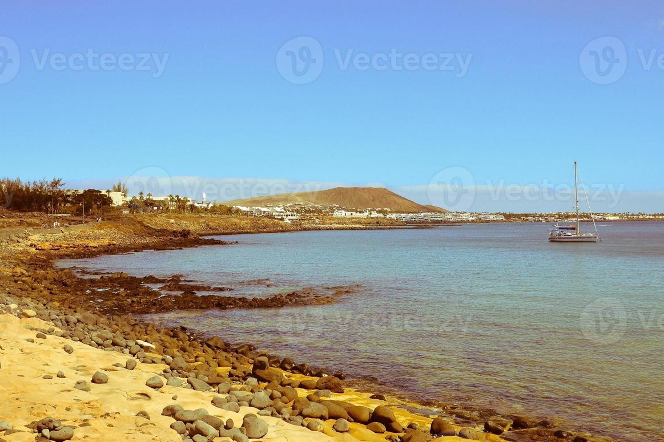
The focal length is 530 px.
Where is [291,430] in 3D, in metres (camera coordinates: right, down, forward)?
(-0.60, 3.14, 8.04)

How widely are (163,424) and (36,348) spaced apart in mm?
4879

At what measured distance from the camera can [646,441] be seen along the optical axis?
945 cm

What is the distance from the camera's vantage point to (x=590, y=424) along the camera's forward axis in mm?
10259

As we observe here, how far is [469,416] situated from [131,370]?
668 centimetres

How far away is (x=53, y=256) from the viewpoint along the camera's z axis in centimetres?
5095

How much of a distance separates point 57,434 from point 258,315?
16.5 meters

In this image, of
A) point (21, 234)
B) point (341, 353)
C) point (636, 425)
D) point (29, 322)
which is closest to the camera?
point (636, 425)

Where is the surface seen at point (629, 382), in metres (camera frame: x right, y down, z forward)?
(7.17, 3.90, 12.83)

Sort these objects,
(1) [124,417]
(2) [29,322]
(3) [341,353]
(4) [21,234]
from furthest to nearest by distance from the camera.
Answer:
(4) [21,234] → (3) [341,353] → (2) [29,322] → (1) [124,417]

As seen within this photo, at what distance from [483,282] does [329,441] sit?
2820 centimetres

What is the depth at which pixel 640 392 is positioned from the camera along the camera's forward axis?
12.0m

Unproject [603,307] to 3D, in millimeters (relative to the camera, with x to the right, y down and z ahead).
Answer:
(12247, 3892, 23930)

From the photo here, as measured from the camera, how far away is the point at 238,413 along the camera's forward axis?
8.47 m

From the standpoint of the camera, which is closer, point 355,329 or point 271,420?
point 271,420

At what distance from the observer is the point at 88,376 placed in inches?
368

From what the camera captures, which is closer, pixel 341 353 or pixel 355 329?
pixel 341 353

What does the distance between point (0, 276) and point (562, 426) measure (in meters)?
29.0

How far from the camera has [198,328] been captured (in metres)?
20.1

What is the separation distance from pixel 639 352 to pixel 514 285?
53.9 ft

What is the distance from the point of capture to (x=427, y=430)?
9518 mm

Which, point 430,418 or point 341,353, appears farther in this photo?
point 341,353

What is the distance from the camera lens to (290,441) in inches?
296
